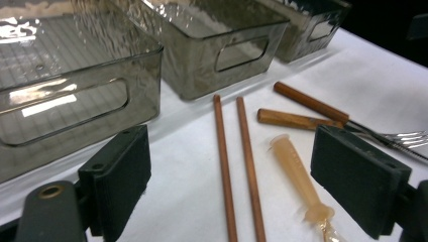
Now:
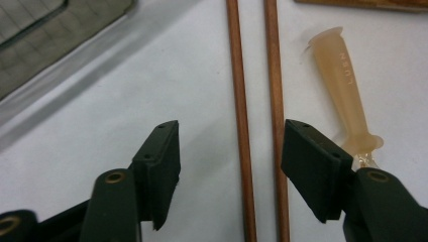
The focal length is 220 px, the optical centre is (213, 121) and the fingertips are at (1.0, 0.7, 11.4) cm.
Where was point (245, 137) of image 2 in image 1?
[230, 205]
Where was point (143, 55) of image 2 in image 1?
[158, 145]
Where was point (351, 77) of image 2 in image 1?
[300, 163]
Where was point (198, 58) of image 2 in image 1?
[196, 149]
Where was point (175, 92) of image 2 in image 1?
[178, 169]
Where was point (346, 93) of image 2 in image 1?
[299, 173]
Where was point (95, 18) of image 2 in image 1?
[129, 121]
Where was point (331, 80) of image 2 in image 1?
[288, 166]
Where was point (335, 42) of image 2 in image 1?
[286, 143]
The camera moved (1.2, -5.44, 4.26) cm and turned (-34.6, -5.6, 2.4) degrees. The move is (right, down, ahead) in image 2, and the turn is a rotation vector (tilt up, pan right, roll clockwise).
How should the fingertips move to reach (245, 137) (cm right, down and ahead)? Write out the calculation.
Same point in image 1: (230, 205)
Lens distortion: small
Corrected for the turn = (230, 205) rotated by (34.6, 5.6, -2.4) degrees = (252, 66)
Parallax in y = 66 - 137 = -71 px
Pixels from centre = 66 - 121 = -55 px
Depth = (focal length * move down - pixels from centre * move ahead) / parallax = (220 * (-5.44) - (-55) * 4.26) / (-71) = (-1196.8 - (-234.3)) / (-71) = -962.5 / (-71) = 13.6 cm
Right of the camera = (x - centre x) * depth / focal length = (245 - 213) * 13.6 / 220 = 2.0 cm
Down from the camera = (y - centre y) * depth / focal length = (137 - 121) * 13.6 / 220 = 1.0 cm
From the fingertips = (right, down, depth) - fingertips = (2.0, 1.0, 13.6) - (1.0, 0.7, 11.4) = (1.0, 0.3, 2.2) cm
Between the fingers? no
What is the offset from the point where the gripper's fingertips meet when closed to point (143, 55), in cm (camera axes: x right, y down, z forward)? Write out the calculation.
Same point in image 1: (158, 145)
Lens distortion: small
Corrected for the turn = (158, 145) rotated by (34.6, 5.6, -2.4) degrees = (174, 5)
Parallax in y = 5 - 55 = -50 px
Pixels from centre = 5 - 121 = -116 px
Depth = (focal length * move down - pixels from centre * move ahead) / parallax = (220 * (-5.44) - (-116) * 4.26) / (-50) = (-1196.8 - (-494.16)) / (-50) = -702.64 / (-50) = 14.1 cm
Right of the camera = (x - centre x) * depth / focal length = (143 - 213) * 14.1 / 220 = -4.5 cm
Down from the camera = (y - centre y) * depth / focal length = (55 - 121) * 14.1 / 220 = -4.2 cm
From the fingertips = (right, down, depth) - fingertips = (-4.5, -4.2, 14.1) - (1.0, 0.7, 11.4) = (-5.5, -4.9, 2.7) cm
Between the fingers? no
